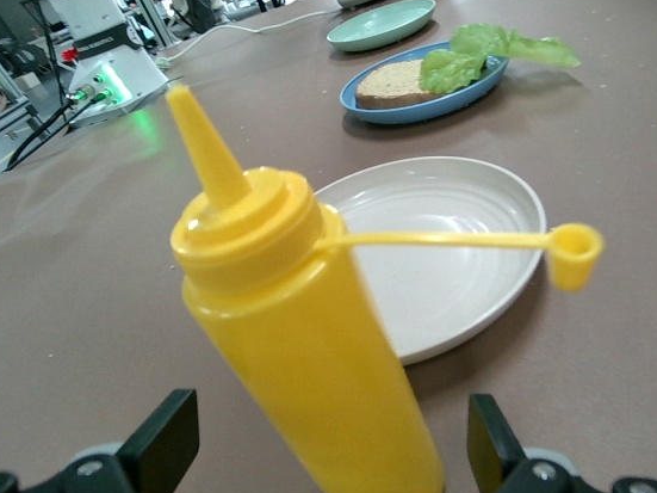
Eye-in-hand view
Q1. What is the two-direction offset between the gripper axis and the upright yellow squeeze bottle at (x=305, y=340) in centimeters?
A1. 0.5 to the left, 4.0 up

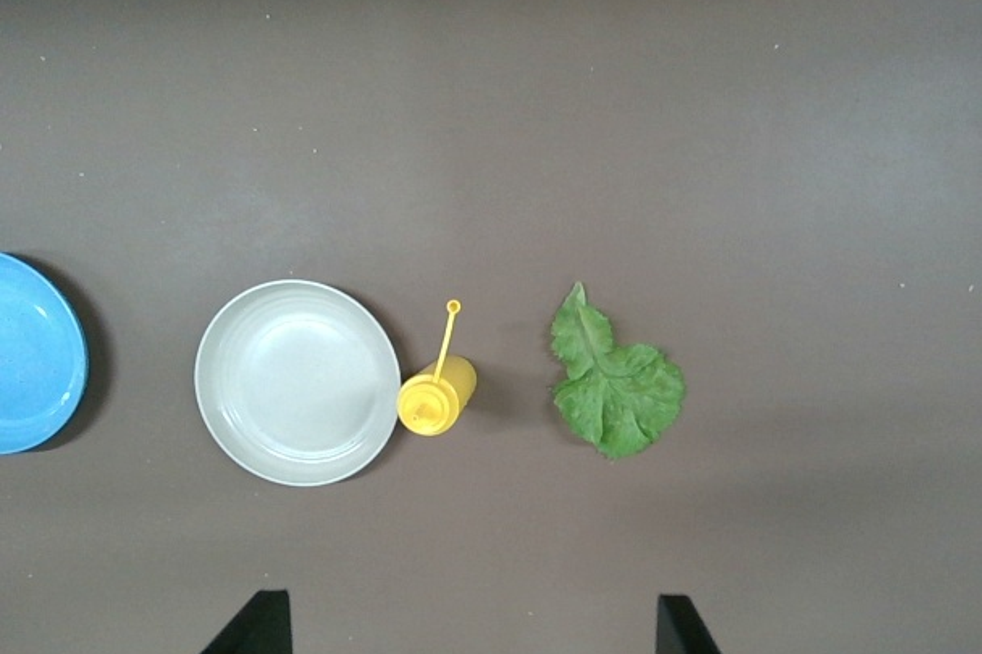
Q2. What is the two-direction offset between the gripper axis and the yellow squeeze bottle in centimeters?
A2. 5.0 to the left, 1.1 up

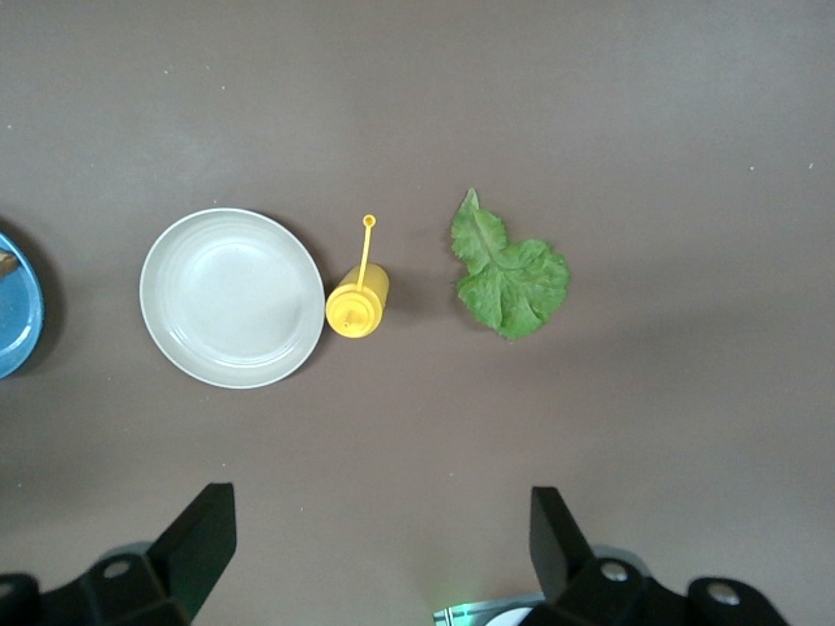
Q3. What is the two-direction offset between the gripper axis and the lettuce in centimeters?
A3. 11.0 to the right, 5.8 up

